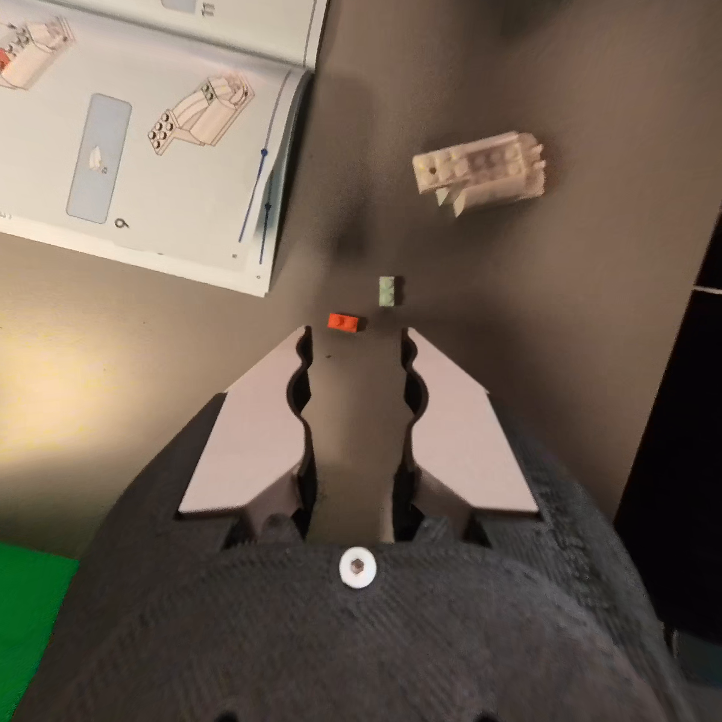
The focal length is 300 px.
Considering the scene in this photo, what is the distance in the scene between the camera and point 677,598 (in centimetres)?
18.7

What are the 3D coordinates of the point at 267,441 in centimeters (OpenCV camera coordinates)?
(-2.4, 2.0, 7.7)

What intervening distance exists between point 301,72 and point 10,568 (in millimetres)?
294

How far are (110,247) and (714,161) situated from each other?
337 mm

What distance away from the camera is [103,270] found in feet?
0.555

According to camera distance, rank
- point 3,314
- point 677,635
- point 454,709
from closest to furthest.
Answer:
point 454,709, point 3,314, point 677,635

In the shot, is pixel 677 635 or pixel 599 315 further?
pixel 677 635

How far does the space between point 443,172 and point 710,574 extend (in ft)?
0.888

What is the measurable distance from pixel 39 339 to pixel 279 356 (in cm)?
16.3

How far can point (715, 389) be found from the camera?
16.9 cm

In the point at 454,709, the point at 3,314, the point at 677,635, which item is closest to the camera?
the point at 454,709

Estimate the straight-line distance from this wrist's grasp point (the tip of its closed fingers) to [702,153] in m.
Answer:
0.215

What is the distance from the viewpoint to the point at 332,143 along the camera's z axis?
0.168 meters

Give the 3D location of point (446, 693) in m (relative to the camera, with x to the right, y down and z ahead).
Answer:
(0.011, 0.042, 0.038)

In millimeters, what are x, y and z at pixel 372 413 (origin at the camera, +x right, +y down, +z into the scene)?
(7, 31, 176)

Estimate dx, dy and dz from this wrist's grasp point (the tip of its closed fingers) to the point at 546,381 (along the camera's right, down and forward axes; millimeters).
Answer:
(107, 27, 23)

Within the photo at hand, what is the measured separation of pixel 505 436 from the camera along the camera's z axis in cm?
7.9

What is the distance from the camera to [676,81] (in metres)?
0.166

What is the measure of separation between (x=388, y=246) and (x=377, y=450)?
0.384 ft

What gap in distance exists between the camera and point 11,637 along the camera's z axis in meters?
0.124

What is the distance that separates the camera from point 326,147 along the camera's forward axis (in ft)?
0.550

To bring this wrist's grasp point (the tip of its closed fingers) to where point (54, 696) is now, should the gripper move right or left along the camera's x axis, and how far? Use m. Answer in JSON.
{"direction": "left", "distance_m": 0.041}

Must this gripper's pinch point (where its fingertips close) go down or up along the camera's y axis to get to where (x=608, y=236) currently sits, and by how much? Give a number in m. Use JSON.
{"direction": "up", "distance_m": 0.055}

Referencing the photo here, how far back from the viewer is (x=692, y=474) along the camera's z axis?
0.578 feet

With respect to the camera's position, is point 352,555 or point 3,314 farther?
point 3,314

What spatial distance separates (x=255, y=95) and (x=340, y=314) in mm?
109

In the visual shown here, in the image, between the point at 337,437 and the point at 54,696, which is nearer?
the point at 54,696
